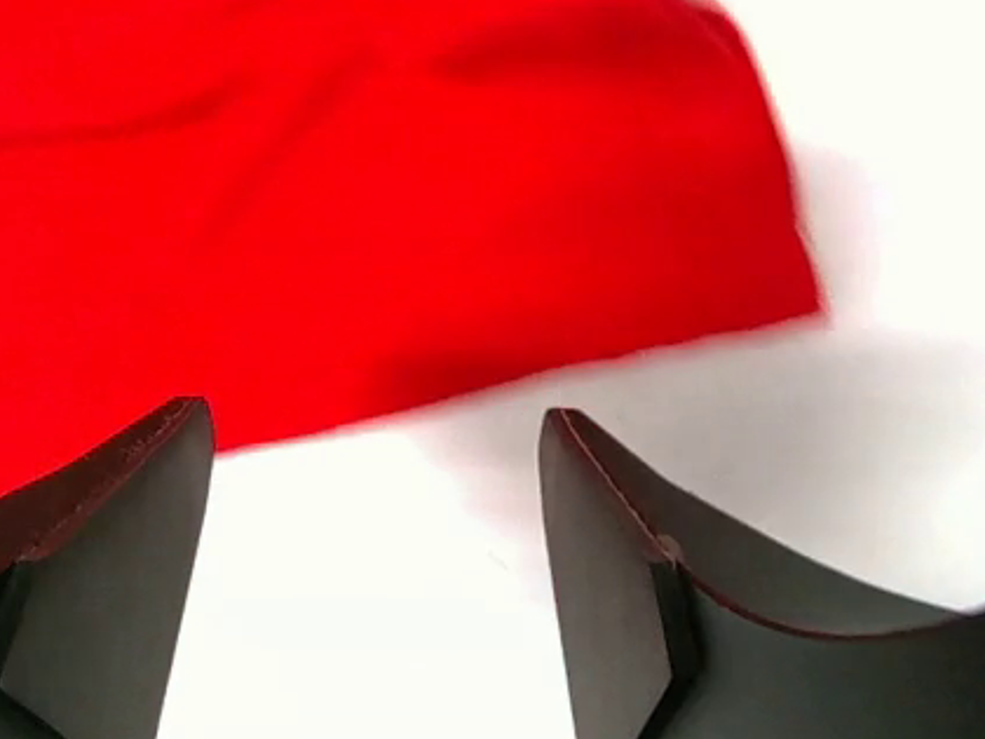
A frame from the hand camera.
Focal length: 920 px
Question: Please tell me the depth of the red cloth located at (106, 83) as seen from the camera.
Answer: 200 mm.

Question: Side of the red cloth with respect to the end effector: left or right?
Answer: Left.

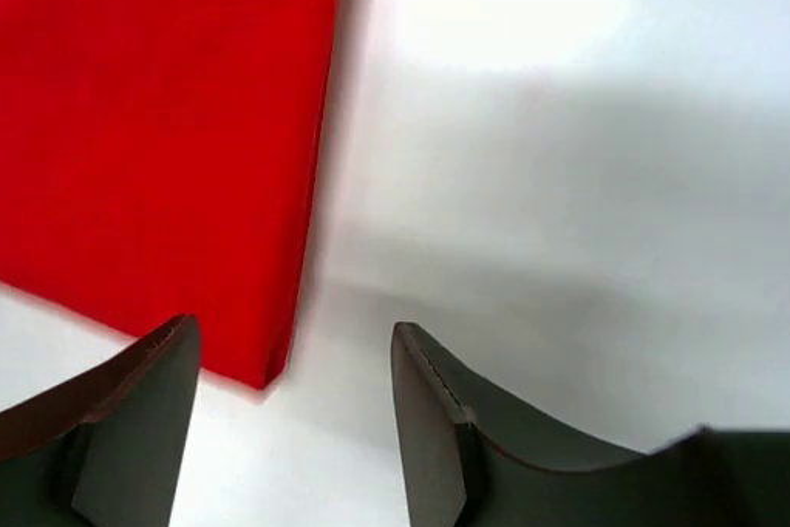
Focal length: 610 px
Question: Please tell me the depth of the red cloth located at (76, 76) as seen from the camera.
Answer: 231 mm.

Question: Side of the red cloth with respect to the end effector: left or right?
Answer: Left.

